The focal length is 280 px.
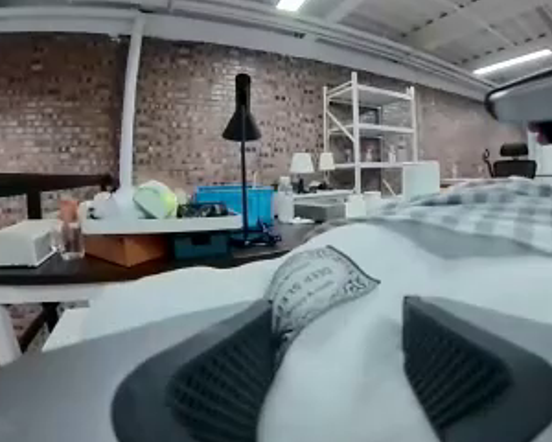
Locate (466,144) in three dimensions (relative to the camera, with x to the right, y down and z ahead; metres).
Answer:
(3.347, -1.258, 4.051)

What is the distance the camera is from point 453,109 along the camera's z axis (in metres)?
3.860

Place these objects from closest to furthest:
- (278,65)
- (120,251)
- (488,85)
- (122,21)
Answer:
(120,251), (122,21), (278,65), (488,85)

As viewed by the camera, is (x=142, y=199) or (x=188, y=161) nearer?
(x=142, y=199)

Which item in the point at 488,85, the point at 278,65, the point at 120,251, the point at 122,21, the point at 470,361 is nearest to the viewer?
the point at 470,361

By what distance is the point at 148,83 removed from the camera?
8.126 feet

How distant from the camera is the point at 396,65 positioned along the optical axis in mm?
3348

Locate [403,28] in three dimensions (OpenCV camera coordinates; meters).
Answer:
(1.679, -2.588, 2.914)

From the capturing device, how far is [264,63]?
280.4 centimetres

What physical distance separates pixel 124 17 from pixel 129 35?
19.4cm

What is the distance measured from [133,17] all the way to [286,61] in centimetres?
170.3

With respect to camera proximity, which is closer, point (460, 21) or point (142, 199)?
point (142, 199)

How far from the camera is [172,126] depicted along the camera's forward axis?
262.0 centimetres

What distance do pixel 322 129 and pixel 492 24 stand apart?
109.01 inches

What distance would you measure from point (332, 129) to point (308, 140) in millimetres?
312

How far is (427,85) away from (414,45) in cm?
82.4

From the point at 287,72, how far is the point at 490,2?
252.1cm

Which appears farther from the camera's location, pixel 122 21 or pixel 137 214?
pixel 122 21

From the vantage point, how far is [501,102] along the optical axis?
0.147 metres

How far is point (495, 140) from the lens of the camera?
4369mm

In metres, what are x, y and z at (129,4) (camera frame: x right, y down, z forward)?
(-1.567, -2.030, 2.162)

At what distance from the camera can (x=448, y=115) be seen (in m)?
3.821

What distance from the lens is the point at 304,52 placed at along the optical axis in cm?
289.8
